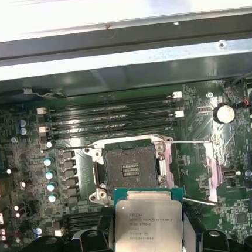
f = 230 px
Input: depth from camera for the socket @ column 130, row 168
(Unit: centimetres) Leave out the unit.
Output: 26.6
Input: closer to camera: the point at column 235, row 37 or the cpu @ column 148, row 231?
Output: point at column 235, row 37
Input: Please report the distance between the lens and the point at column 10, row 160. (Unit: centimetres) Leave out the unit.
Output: 27.4
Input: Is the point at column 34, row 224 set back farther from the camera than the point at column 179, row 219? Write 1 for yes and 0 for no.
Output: 1
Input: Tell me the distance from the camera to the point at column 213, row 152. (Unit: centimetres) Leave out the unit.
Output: 26.5
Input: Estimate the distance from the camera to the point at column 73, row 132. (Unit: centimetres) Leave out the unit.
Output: 27.0
